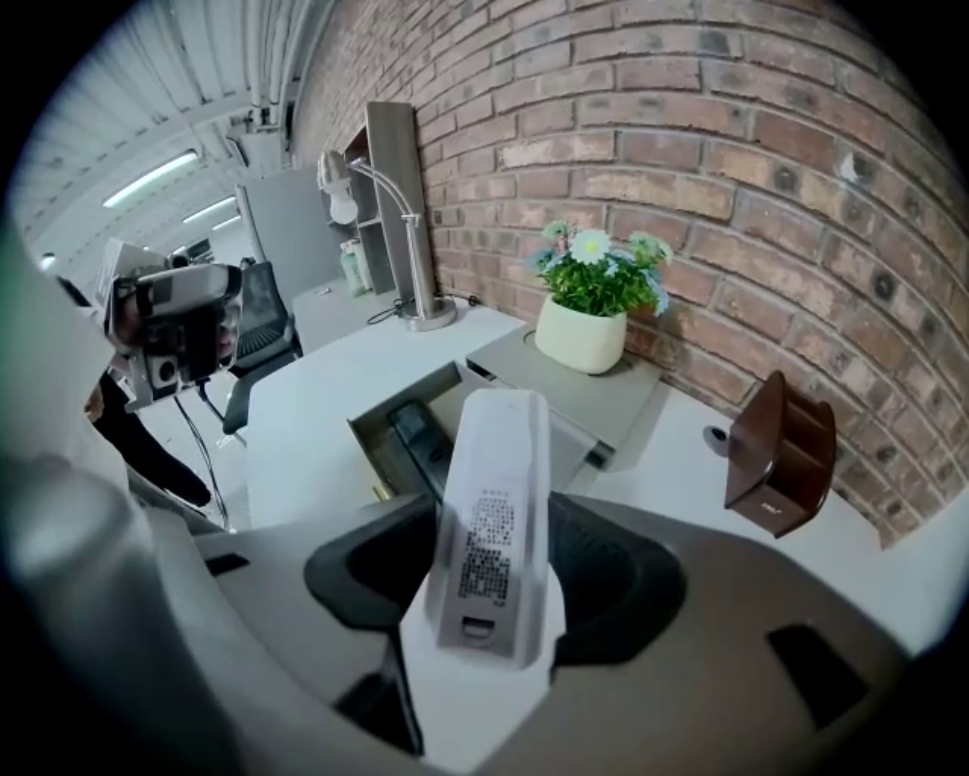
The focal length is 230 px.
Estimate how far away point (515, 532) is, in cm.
8.2
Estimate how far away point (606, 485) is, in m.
0.228
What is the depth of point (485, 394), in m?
0.122
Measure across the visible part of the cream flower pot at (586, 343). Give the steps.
Actual size ≈ 11.6 cm
Opposite edges: (538, 328), (622, 347)
Size in the image = sqrt((622 - 538)^2 + (347 - 328)^2) = 86 px
